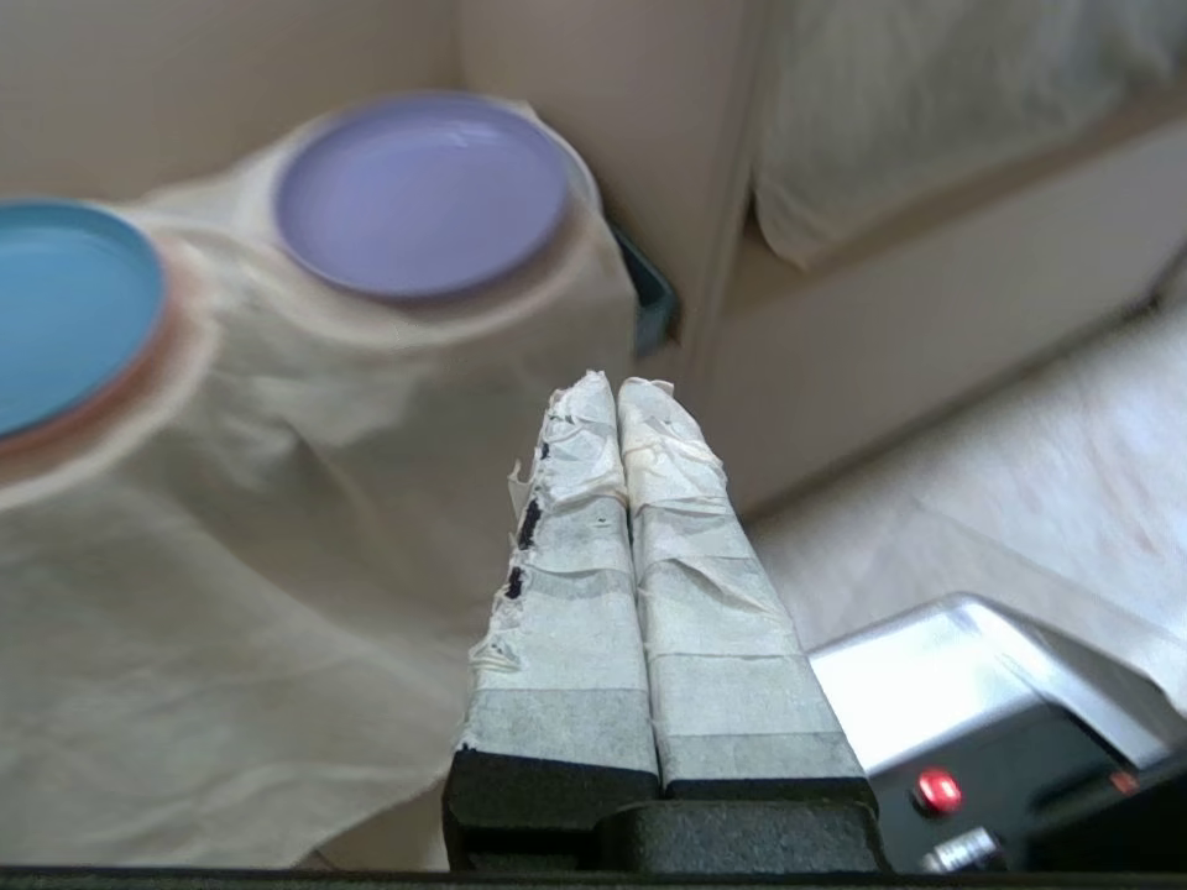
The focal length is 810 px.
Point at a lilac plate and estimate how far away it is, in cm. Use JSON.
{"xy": [423, 189], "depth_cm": 56.0}
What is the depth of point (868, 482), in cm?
98.6
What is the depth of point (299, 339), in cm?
48.8
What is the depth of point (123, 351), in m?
0.455
